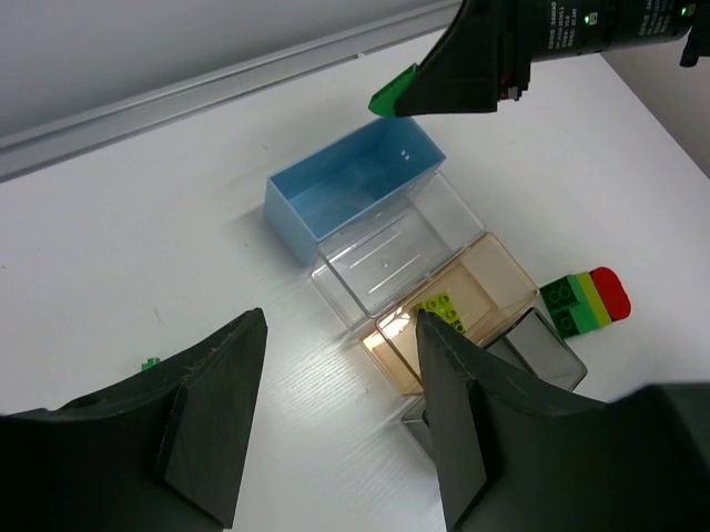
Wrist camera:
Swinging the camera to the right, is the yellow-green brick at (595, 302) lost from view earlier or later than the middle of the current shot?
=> Later.
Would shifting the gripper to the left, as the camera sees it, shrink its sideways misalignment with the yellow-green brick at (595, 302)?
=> No.
